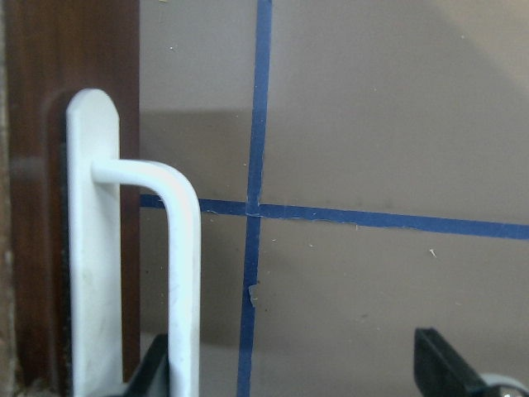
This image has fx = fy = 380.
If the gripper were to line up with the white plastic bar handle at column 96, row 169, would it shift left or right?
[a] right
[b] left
b
